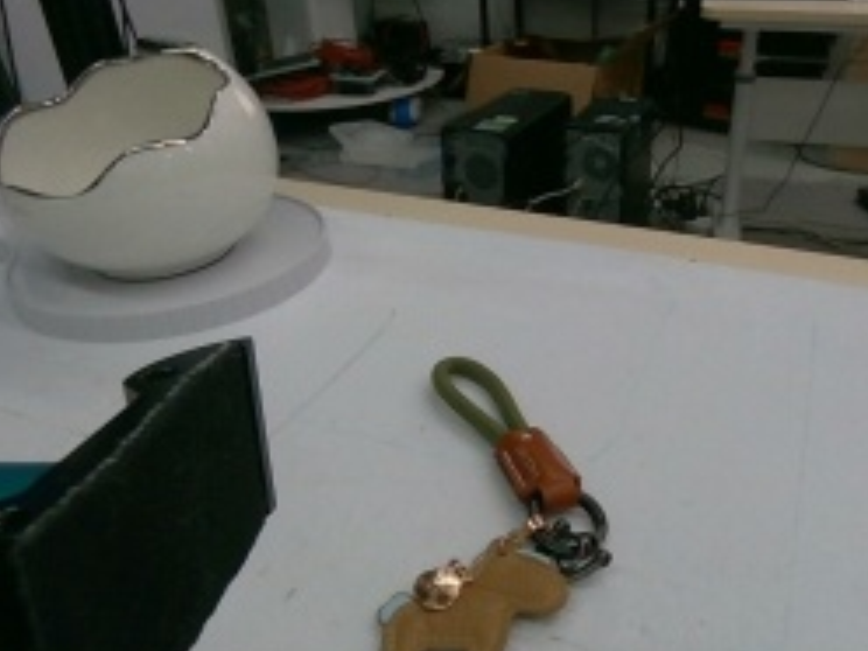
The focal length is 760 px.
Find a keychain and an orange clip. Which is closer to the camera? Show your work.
Keychain: at (449, 617), depth ~ 22.6 cm
Orange clip: at (544, 477), depth ~ 26.7 cm
Comparison: 22.6 < 26.7
Closer: keychain
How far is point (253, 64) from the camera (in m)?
2.899
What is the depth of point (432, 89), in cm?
325.7
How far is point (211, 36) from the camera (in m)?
2.217
